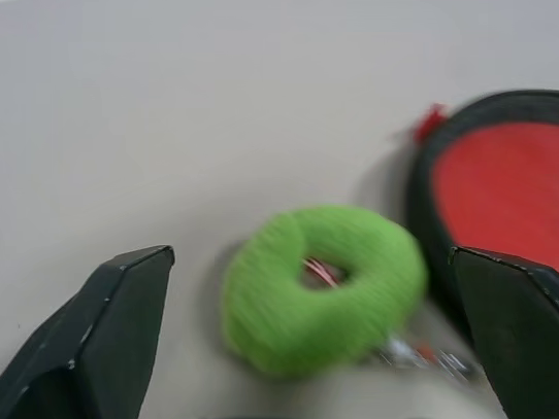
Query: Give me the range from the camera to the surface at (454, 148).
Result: 0.198 metres
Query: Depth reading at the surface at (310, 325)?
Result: 0.124 metres
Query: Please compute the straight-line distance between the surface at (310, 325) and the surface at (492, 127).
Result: 0.157 metres
